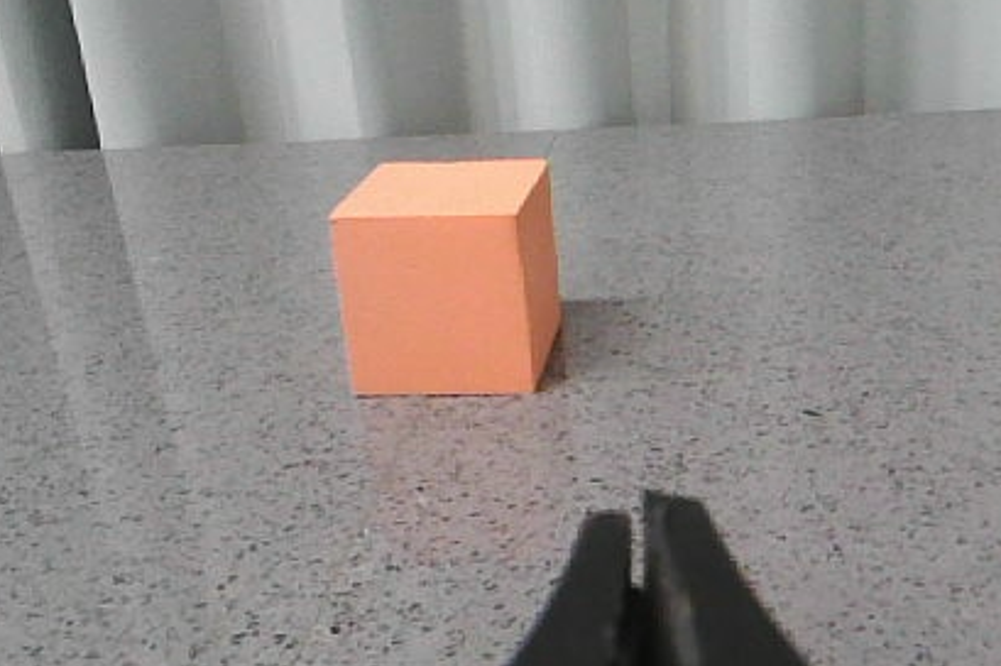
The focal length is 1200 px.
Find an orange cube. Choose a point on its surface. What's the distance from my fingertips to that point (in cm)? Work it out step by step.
Where the fingertips would meet: at (654, 596), depth ≈ 11.7 cm
Orange cube: at (444, 246), depth ≈ 37.3 cm
Ahead = object depth - fingertip depth = 37.3 - 11.7 = 25.6 cm
Right of the fingertips ≈ -5.9 cm
Down from the fingertips ≈ -3.8 cm
Distance = √(ahead² + right² + down²) = √(25.6² + (-5.9)² + (-3.8)²) = 26.5 cm
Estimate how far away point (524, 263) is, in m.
0.378
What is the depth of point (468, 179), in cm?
40.4
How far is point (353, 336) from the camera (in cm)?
38.6
